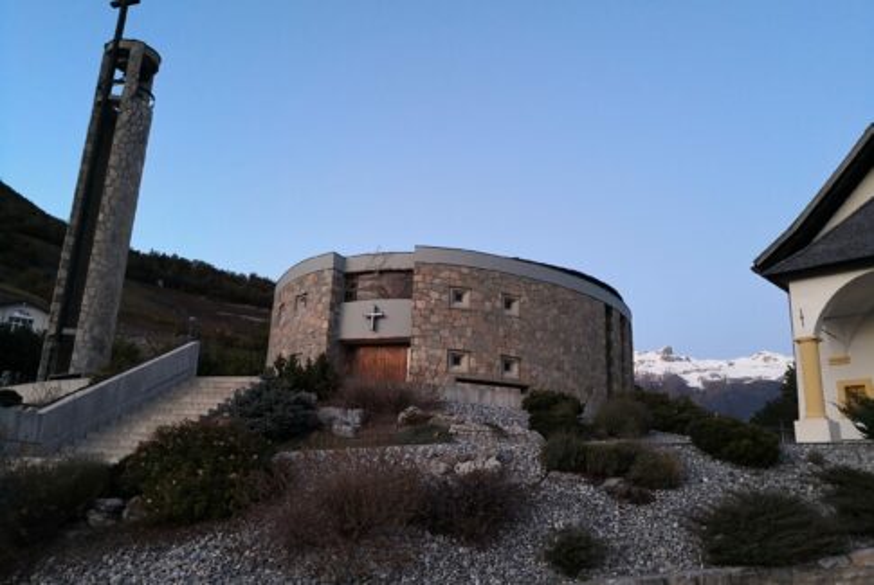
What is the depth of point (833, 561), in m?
8.180
